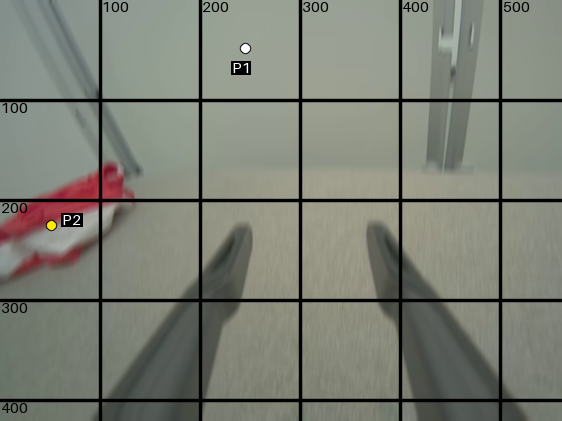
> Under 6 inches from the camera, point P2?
no
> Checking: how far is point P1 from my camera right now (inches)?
26.2 inches
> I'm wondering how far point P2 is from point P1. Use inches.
21.3 inches
